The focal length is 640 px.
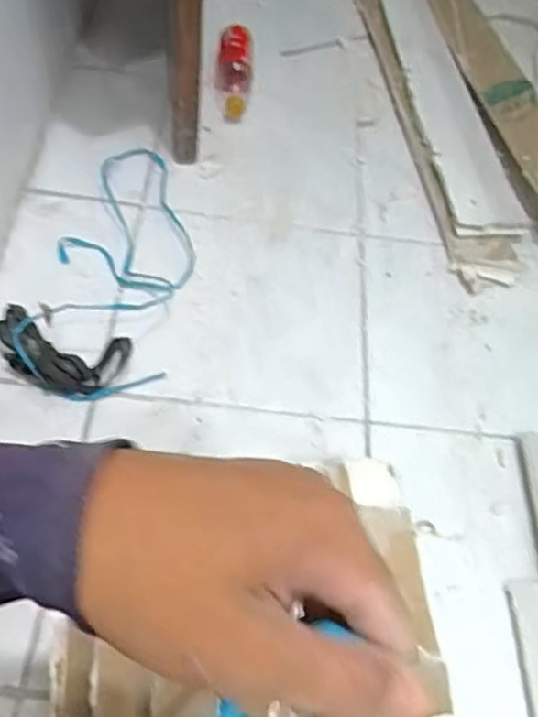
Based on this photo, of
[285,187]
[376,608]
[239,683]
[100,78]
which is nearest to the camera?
[239,683]

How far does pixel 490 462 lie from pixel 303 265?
0.35 meters

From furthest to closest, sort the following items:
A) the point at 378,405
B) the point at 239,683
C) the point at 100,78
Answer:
the point at 100,78 > the point at 378,405 > the point at 239,683

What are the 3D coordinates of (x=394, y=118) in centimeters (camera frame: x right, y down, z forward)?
(21.2, -40.4, 110.2)

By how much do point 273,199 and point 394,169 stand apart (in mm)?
209

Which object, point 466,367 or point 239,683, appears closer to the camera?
point 239,683

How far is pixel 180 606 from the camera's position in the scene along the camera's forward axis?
0.17 m

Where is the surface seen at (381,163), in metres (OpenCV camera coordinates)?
(0.177, -0.305, 1.020)

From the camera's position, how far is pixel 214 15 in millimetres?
1216

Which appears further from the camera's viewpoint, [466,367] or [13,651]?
[466,367]

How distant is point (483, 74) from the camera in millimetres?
1153

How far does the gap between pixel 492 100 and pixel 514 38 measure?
312 millimetres

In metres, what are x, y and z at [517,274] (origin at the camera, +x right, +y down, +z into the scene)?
(0.349, -0.118, 0.909)

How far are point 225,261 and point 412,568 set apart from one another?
1.640 feet

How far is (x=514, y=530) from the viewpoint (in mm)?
678

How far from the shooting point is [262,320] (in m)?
0.81

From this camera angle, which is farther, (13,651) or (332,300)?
(332,300)

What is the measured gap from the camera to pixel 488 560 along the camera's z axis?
0.66 m

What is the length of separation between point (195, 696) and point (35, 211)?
0.71m

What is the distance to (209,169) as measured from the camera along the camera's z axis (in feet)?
3.18

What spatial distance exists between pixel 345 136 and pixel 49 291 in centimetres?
54.1

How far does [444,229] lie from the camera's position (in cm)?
91.3

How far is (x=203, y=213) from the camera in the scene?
3.033ft
